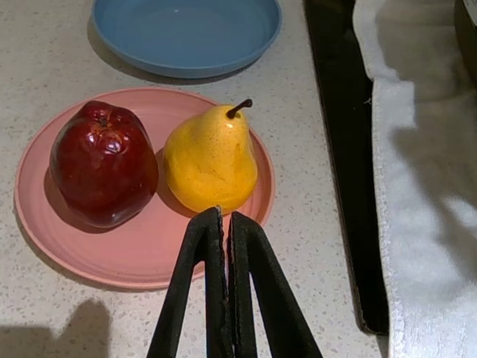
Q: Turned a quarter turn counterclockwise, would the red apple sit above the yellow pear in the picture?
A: no
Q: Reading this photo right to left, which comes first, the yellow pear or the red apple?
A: the yellow pear
